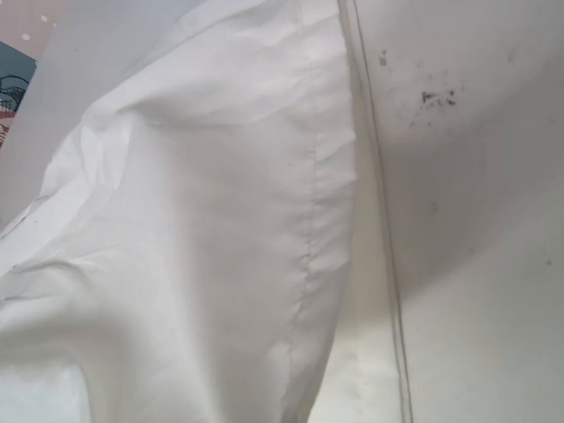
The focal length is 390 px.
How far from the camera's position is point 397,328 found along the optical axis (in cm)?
18.2

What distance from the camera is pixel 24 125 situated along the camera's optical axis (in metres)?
0.52

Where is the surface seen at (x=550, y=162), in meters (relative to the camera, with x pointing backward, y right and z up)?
(-0.157, 0.107, 0.017)

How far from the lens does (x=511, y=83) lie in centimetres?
17.0

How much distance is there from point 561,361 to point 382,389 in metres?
0.07

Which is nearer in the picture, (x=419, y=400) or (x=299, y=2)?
(x=419, y=400)

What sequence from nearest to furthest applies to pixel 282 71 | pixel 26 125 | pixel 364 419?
pixel 364 419
pixel 282 71
pixel 26 125

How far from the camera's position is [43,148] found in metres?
0.47

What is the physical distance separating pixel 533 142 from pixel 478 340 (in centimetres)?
8.0

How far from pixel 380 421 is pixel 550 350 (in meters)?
0.08

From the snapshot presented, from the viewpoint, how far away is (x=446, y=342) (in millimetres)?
168

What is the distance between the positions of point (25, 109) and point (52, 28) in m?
0.10

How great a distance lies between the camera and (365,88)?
8.31 inches

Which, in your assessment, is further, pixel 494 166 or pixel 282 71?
pixel 282 71

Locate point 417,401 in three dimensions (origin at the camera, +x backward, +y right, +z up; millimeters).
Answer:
(-171, 62, -81)

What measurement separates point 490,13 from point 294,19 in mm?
104

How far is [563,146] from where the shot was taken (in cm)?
15.5

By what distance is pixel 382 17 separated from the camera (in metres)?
0.21

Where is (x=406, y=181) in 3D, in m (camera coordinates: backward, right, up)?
(-0.191, 0.061, 0.013)

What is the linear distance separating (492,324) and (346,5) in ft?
0.56

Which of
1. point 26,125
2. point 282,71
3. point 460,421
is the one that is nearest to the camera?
point 460,421

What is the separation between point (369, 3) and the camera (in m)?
0.22

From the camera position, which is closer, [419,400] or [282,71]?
[419,400]
